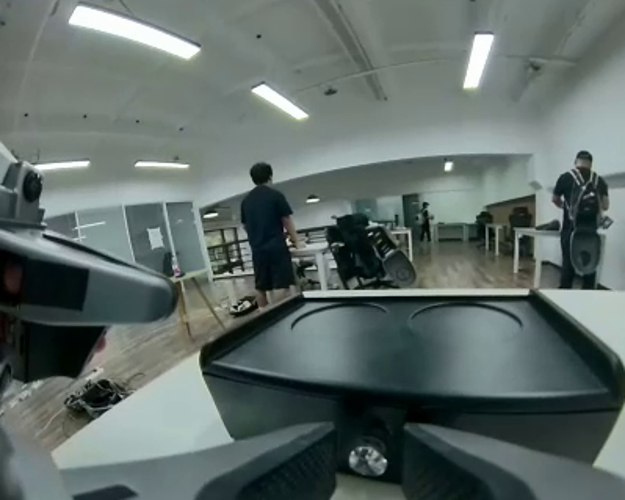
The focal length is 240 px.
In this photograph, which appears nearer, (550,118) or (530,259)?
(550,118)

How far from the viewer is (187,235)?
5.717 meters

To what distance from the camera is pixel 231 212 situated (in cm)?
596.7

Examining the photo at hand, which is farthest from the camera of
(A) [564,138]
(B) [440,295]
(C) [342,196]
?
(C) [342,196]

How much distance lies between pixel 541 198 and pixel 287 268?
4459 mm

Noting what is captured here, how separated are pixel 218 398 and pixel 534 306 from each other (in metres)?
0.257

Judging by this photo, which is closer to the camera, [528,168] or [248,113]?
[528,168]

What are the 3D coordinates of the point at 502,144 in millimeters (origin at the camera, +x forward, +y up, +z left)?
(3344, 2076, -3160)

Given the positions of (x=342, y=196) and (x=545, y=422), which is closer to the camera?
(x=545, y=422)

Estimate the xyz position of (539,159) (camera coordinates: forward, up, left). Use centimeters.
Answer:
(303.4, 190.6, -381.3)

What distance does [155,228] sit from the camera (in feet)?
16.865

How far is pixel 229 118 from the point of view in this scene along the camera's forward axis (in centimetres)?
466.1

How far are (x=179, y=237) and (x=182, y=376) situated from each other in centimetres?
606.3

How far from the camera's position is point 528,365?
77 mm

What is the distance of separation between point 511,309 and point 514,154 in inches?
194.82

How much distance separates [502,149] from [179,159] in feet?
21.547

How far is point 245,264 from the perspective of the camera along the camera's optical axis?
18.686ft

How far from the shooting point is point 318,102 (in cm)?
428.5

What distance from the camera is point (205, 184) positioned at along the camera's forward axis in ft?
18.797

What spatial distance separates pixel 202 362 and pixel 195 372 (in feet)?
0.572

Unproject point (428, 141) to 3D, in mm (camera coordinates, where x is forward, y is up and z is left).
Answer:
(3908, 2040, -1956)

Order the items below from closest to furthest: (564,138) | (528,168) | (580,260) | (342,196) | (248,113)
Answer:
(580,260), (564,138), (528,168), (248,113), (342,196)

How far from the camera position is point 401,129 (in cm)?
405.6
